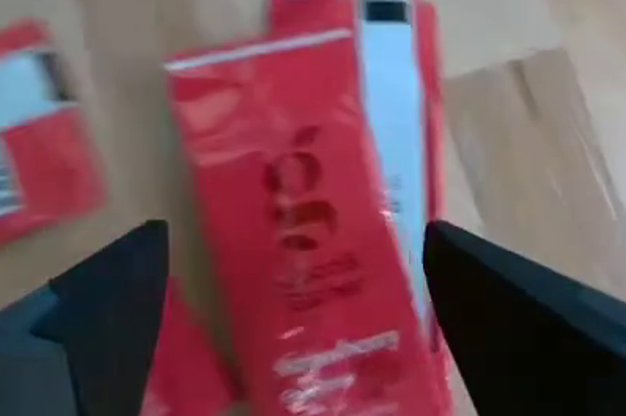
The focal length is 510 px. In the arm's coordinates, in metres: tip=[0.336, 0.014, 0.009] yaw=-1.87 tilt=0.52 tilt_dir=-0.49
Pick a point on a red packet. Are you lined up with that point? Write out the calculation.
Red packet: pixel (299, 206)
Spot straight below the gripper: (292, 243)
Gap right in the image ≈ 0.002 m
Gap up in the image ≈ 0.009 m
Image right, in the arm's axes = (cos(yaw), sin(yaw)) = (cos(-1.87), sin(-1.87)) = (-0.295, -0.956)
Image up, in the arm's axes = (-sin(yaw), cos(yaw)) = (0.956, -0.295)
Move = gap right * image right + gap up * image up = 0.002 * (-0.295, -0.956) + 0.009 * (0.956, -0.295) = (0.008, -0.005) m
Goal = tip + move = (0.336, 0.014) + (0.008, -0.005) = (0.344, 0.009) m
Length of the move = sqrt(0.008^2 + (-0.005)^2) = 0.009 m
Lined up (within 0.02 m)? 0.009 < 0.02, so yes
